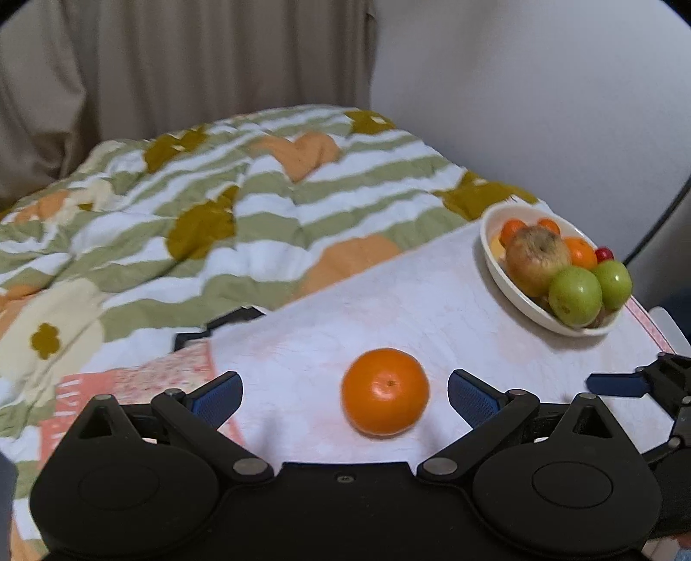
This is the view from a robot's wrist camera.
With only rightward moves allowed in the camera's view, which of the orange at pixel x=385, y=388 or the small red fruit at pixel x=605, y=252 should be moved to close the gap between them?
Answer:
the orange
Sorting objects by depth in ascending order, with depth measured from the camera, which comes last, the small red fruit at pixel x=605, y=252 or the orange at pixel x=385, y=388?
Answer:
the small red fruit
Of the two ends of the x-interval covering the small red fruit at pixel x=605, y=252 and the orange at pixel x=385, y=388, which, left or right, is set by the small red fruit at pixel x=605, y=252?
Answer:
right
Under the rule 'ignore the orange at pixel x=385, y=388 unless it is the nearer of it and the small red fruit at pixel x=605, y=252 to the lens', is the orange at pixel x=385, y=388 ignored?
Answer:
no
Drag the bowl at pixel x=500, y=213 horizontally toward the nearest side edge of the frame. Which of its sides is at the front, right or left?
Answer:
right
